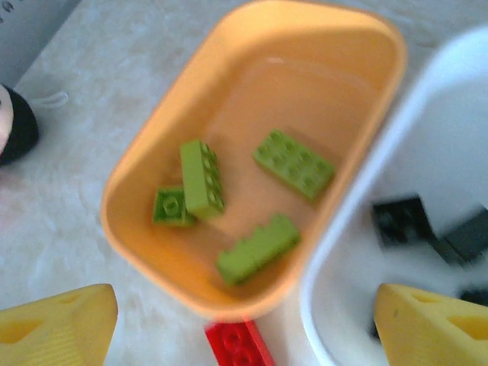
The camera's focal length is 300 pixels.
(1) How much is the width of the green brick located at column 287, row 159, in m? Format: JSON
Solution: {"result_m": 0.033}
(2) Check the length of the green brick located at column 287, row 159. (Unit: m) Format: JSON
Solution: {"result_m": 0.063}
(3) Q: distance between the white bin located at column 429, row 152 and the green brick located at column 287, row 159, in m? Format: JSON
Solution: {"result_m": 0.110}
(4) Which of the white bin located at column 429, row 152 and the orange-yellow bin located at column 310, row 70 is the camera farther from? Format: JSON
Solution: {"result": "orange-yellow bin"}
